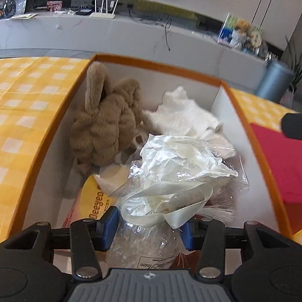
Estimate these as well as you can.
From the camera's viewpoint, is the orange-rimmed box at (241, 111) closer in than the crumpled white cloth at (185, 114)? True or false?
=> True.
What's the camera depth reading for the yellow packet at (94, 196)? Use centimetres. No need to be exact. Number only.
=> 19
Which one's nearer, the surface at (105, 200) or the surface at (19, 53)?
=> surface at (105, 200)
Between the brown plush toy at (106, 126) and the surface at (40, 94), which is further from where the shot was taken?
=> surface at (40, 94)
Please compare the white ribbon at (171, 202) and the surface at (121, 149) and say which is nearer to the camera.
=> white ribbon at (171, 202)
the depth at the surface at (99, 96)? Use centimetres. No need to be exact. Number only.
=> 20
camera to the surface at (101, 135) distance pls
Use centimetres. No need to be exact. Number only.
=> 19
